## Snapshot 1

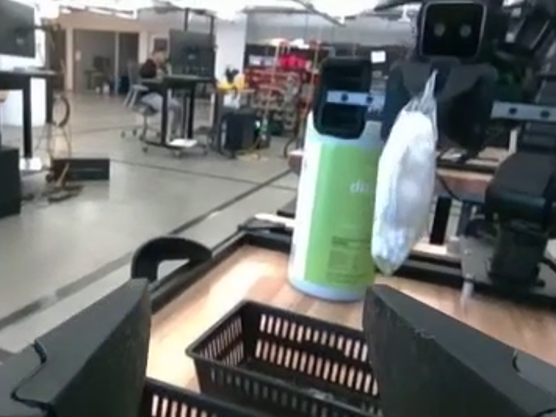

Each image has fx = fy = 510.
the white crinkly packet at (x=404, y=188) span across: 1.3 inches
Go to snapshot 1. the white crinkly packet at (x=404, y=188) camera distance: 11.1 inches
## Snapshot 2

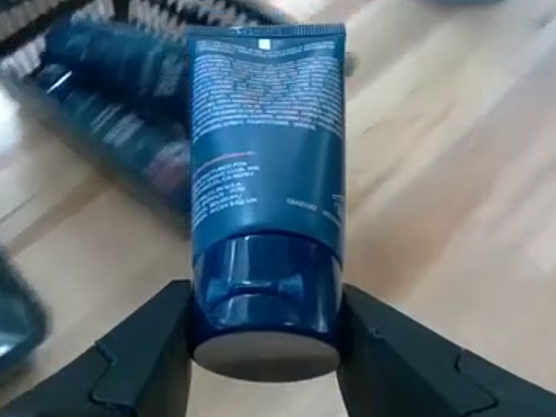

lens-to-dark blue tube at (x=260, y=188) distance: 3.8 inches
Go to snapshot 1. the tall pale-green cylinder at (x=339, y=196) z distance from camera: 22.7 inches
